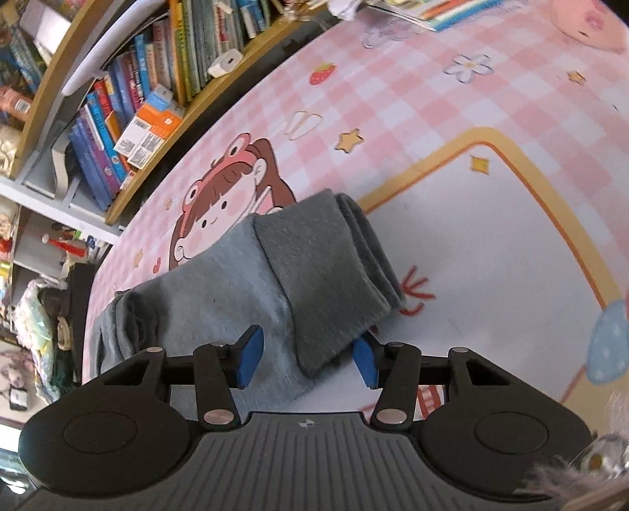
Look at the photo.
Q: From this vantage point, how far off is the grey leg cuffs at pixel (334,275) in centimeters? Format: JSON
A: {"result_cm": 12.4}
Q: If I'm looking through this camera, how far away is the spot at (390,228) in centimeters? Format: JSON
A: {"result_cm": 17.5}
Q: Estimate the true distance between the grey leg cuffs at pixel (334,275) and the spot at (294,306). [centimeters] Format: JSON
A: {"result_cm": 2.3}
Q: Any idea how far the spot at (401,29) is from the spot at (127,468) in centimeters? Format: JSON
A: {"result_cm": 38.3}
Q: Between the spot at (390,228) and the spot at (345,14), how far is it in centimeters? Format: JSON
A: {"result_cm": 26.0}
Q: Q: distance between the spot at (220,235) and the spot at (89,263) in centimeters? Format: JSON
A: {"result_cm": 72.5}
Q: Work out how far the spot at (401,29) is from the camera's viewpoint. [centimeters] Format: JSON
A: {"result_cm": 23.6}
